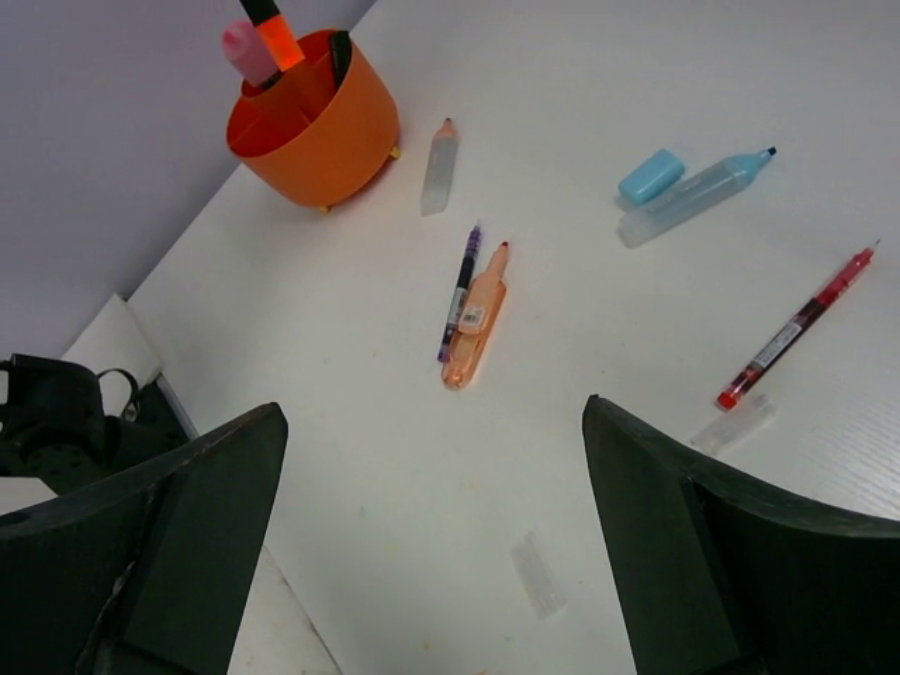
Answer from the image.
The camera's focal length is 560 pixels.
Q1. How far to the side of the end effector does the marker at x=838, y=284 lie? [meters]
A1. 0.21m to the right

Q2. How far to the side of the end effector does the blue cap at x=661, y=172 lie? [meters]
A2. 0.15m to the right

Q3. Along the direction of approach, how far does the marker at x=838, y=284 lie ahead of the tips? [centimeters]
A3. 13cm

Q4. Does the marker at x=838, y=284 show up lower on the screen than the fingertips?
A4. no

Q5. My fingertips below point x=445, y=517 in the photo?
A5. no

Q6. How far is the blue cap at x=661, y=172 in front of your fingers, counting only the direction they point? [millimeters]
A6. 240mm

